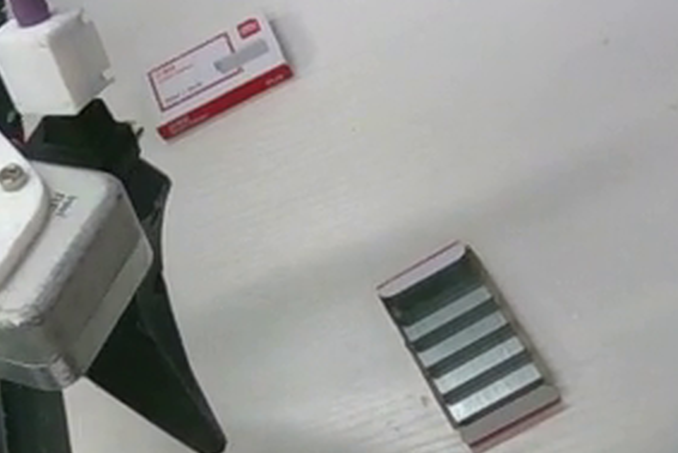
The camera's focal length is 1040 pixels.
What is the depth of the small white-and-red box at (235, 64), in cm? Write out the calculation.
True span ~ 6.4 cm
Edge pixels: (156, 105), (279, 42)
Apparent span = sqrt((279 - 156)**2 + (105 - 42)**2) = 138 px
Distance = focal length * true span / apparent span = 1040 * 6.4 / 138 = 48.2 cm
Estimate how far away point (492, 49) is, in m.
0.45
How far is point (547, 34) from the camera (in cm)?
44.2
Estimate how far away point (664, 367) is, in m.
0.38
